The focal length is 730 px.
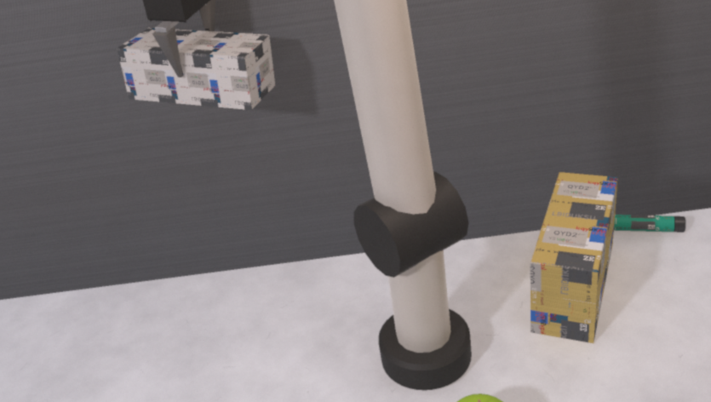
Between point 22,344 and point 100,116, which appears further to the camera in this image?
point 100,116

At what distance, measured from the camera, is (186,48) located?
36.62 inches

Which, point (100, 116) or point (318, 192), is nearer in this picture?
point (100, 116)

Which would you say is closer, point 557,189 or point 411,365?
point 411,365

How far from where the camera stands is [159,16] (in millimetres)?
883

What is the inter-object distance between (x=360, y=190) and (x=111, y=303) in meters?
0.448

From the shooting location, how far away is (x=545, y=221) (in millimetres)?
735

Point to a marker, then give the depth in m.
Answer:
[650, 223], 0.833 m

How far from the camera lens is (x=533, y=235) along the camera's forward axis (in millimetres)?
868

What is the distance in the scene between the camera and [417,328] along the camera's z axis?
2.206ft

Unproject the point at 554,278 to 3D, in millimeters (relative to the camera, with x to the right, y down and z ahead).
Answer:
(188, 73, 687)

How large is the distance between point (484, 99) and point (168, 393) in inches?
24.62

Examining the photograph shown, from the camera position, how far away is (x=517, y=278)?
31.87 inches

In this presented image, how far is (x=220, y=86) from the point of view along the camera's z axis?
0.928 m

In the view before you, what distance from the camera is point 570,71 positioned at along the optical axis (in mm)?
1070

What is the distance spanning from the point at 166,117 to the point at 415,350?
59.0 cm

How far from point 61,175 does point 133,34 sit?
0.893 feet

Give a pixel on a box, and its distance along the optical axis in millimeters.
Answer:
(573, 257), 684 millimeters

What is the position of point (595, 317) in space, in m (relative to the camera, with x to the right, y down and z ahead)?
(0.230, 0.111, 0.699)
